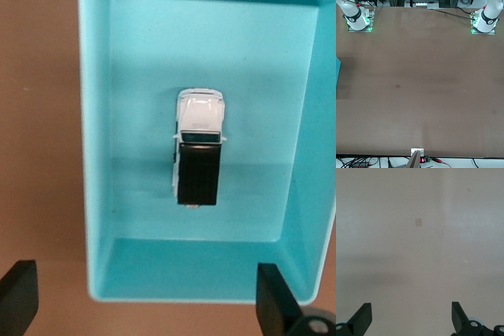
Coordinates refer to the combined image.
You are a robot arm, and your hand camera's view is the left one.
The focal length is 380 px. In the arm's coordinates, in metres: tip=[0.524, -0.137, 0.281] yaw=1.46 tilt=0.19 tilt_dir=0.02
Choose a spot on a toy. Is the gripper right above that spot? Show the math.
Toy: at (199, 147)
Spot straight below the gripper: (157, 117)
Error right in the picture ≈ 0.042 m
Error up in the picture ≈ -0.017 m
Picture right, in the arm's axes = (cos(yaw), sin(yaw)) = (cos(1.46), sin(1.46)) = (0.111, 0.994)
Picture up, in the arm's axes = (-sin(yaw), cos(yaw)) = (-0.994, 0.111)
Move = error right × picture right + error up × picture up = 0.042 × (0.111, 0.994) + (-0.017) × (-0.994, 0.111) = (0.022, 0.040) m
Goal = tip + move = (0.524, -0.137) + (0.022, 0.040) = (0.546, -0.097) m
Distance to move = √(0.022² + 0.040²) = 0.046 m
Lined up (within 0.02 m)? 0.046 ≥ 0.02, so no
